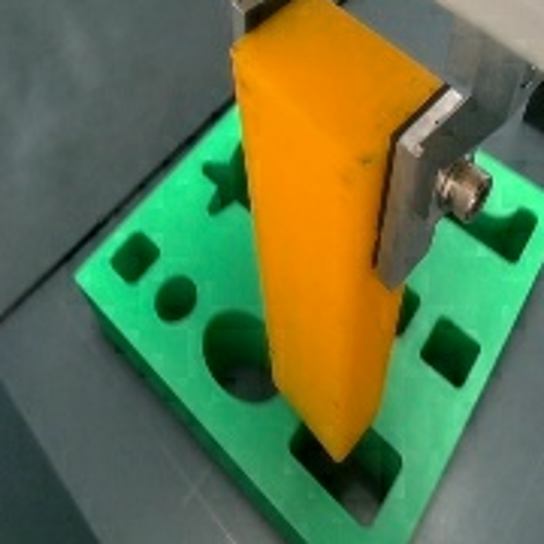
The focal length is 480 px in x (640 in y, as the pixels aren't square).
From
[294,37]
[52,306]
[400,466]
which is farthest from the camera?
[52,306]

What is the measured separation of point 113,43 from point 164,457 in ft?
0.822

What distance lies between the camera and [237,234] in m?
0.314

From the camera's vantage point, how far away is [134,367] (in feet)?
1.084

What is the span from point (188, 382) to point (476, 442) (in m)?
0.179

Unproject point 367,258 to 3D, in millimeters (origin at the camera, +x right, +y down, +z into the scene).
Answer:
(27, -3, 132)

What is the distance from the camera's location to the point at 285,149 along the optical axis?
5.08 inches

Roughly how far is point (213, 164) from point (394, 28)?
25.1 centimetres

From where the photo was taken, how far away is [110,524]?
287mm

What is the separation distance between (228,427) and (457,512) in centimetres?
14.1

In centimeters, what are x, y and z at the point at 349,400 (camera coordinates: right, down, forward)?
(3.1, 3.9, 18.9)

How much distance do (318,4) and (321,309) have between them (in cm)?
7.1

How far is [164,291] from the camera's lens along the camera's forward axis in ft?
1.000

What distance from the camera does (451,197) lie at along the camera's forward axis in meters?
0.106

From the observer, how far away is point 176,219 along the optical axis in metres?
0.324

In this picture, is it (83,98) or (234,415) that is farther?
(83,98)

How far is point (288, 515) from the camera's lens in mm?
232

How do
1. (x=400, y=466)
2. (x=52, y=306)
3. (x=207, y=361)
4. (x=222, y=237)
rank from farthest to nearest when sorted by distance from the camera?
(x=52, y=306), (x=222, y=237), (x=207, y=361), (x=400, y=466)

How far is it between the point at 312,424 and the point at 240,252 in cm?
11.1

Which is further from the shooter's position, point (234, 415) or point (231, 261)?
point (231, 261)

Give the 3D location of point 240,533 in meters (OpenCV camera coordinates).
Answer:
(-0.019, 0.116, 0.278)

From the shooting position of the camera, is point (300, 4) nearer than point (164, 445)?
Yes

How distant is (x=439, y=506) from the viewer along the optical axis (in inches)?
10.76
